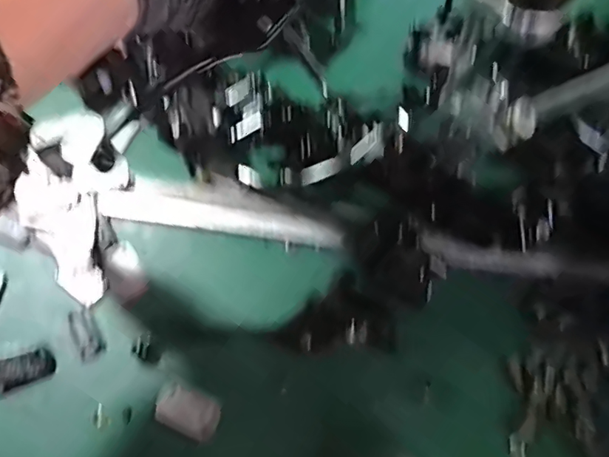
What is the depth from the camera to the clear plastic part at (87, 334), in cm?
42.3
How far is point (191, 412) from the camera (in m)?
0.390
